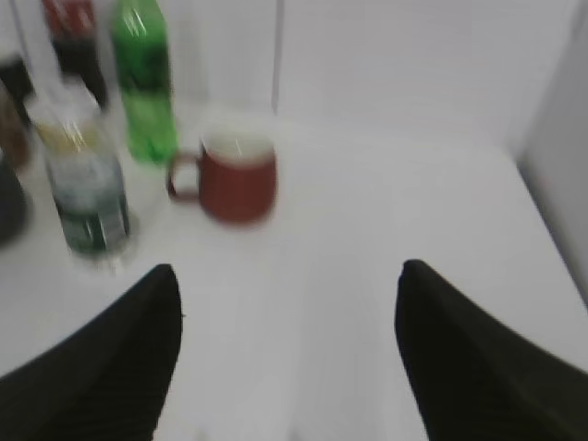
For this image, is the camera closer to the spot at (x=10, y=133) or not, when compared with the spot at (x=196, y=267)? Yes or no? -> No.
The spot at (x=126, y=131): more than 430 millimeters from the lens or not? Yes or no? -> Yes.
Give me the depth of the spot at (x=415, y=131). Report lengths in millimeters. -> 658
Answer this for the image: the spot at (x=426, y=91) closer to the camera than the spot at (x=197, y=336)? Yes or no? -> No.
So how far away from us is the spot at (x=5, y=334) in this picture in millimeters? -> 376
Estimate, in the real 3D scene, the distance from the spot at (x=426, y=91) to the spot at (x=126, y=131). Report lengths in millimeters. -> 412
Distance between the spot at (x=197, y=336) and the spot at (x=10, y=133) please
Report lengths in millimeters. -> 328
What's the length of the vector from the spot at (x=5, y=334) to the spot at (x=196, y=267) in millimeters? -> 161
